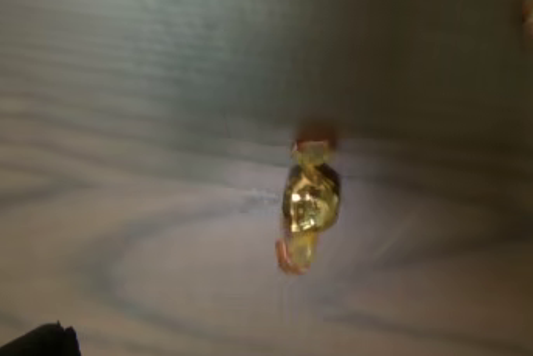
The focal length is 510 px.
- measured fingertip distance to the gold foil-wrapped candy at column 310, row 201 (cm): 9.1
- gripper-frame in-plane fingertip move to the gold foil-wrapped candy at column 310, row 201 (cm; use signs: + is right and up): -0.6, -2.4
